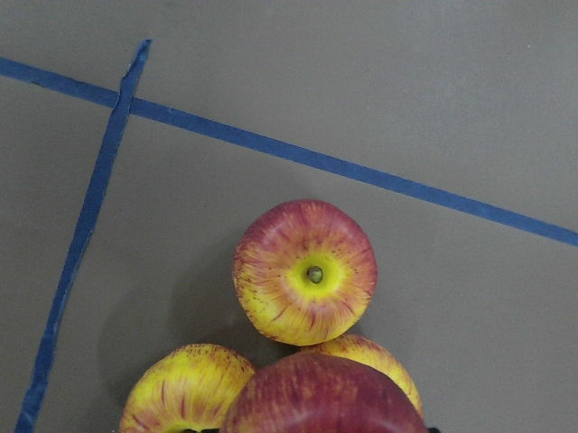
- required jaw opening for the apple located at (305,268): 0.067 m.
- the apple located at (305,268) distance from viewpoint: 0.194 m.
